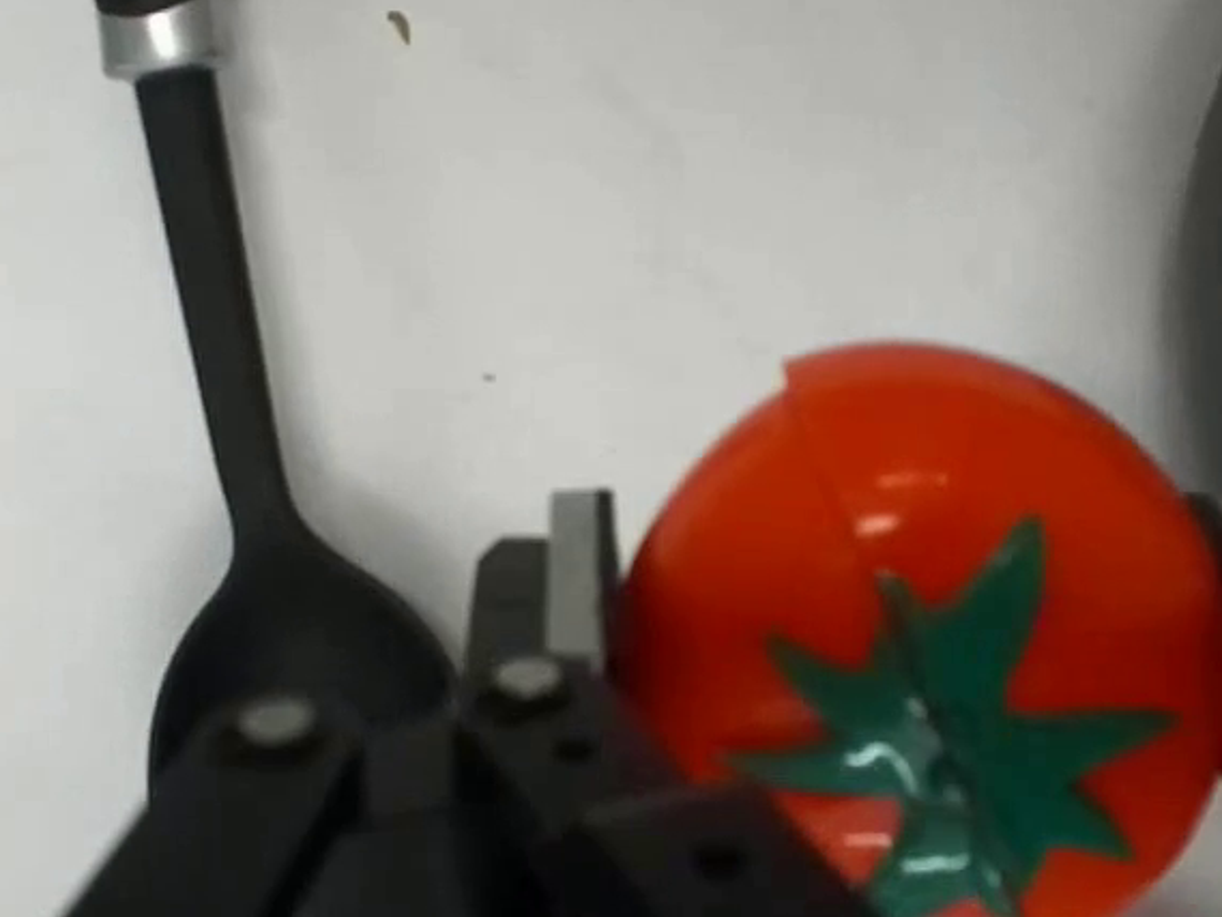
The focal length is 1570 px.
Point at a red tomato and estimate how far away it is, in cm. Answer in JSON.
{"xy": [943, 535], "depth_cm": 14.0}
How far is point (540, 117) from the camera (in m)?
0.321
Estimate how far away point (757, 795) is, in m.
0.103
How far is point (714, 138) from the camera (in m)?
0.320
